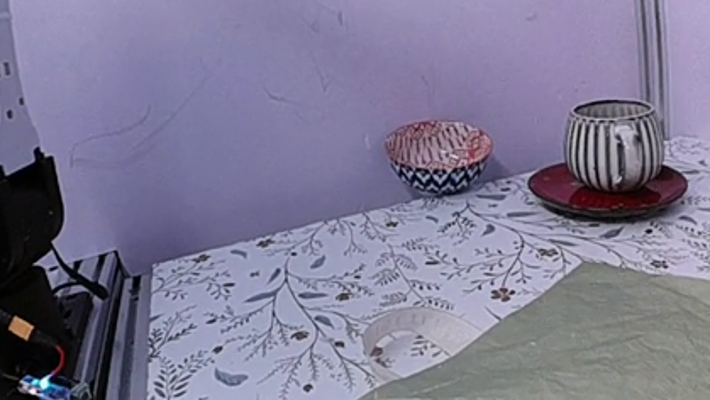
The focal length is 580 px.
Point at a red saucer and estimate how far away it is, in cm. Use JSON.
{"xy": [556, 185], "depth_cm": 54.0}
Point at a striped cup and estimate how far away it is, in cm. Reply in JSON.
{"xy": [612, 134], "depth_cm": 47.3}
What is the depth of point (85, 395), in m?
0.33
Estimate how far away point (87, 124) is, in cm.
55.5
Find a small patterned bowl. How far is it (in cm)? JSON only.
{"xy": [439, 155], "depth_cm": 61.9}
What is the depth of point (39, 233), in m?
0.35
